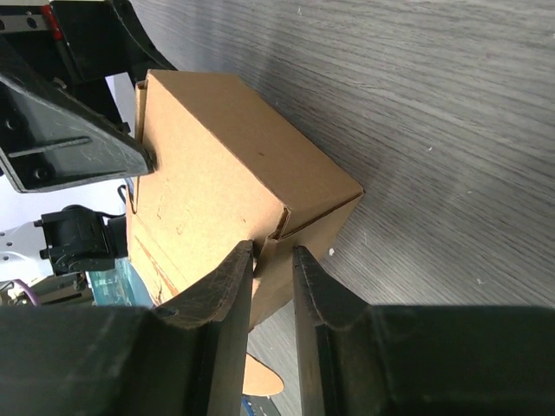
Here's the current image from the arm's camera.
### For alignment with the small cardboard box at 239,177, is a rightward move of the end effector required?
No

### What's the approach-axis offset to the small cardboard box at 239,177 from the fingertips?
17 millimetres

